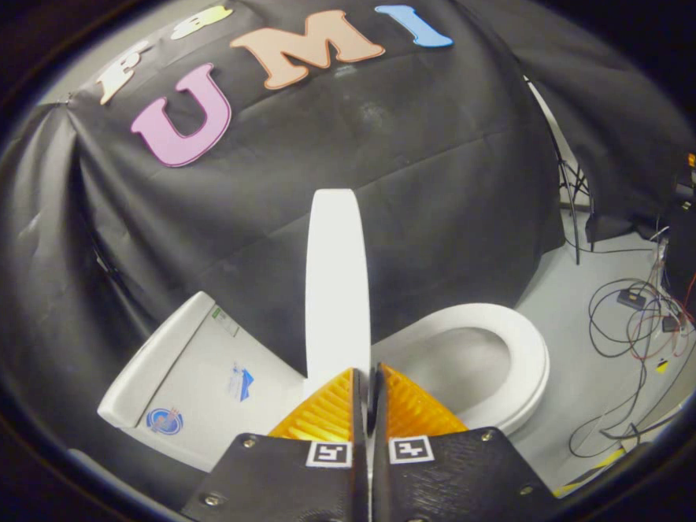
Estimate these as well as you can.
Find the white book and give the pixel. I can't answer that: there isn't a white book in the photo.
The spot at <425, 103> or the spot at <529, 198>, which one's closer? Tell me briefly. Should be the spot at <425, 103>.
